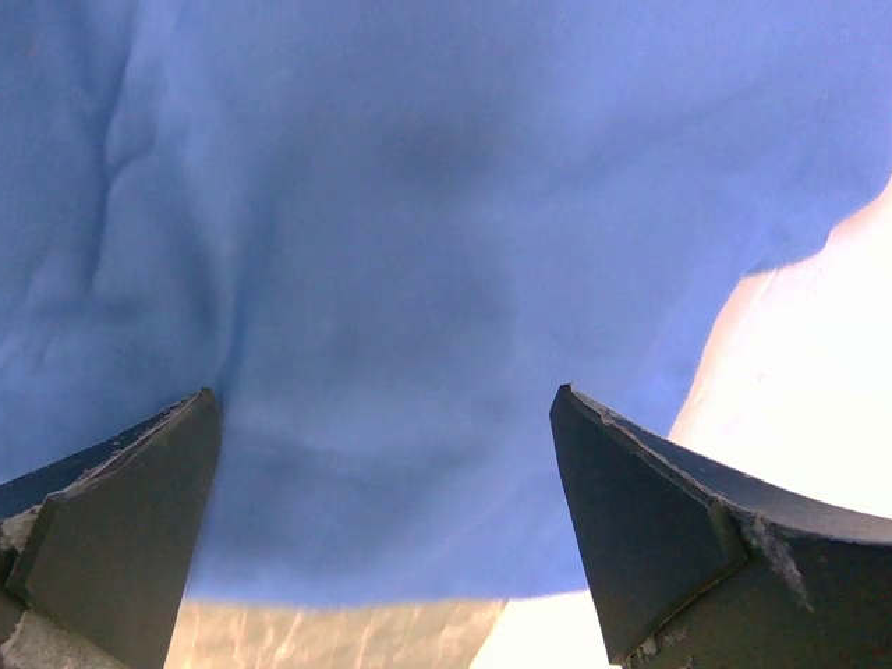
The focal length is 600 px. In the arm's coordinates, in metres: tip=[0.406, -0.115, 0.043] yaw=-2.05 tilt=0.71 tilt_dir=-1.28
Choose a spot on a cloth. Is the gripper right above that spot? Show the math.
Cloth: at (360, 209)
Where the gripper would land: (329, 359)
Error right in the image ≈ 0.012 m
Error up in the image ≈ 0.041 m
Image right, in the arm's axes = (cos(yaw), sin(yaw)) = (cos(-2.05), sin(-2.05)) = (-0.461, -0.887)
Image up, in the arm's axes = (-sin(yaw), cos(yaw)) = (0.887, -0.461)
Move = error right * image right + error up * image up = 0.012 * (-0.461, -0.887) + 0.041 * (0.887, -0.461) = (0.031, -0.030) m
Goal = tip + move = (0.406, -0.115) + (0.031, -0.030) = (0.437, -0.145) m
Distance to move = sqrt(0.031^2 + (-0.030)^2) = 0.043 m
Lined up (within 0.02 m)? 0.043 >= 0.02, so no
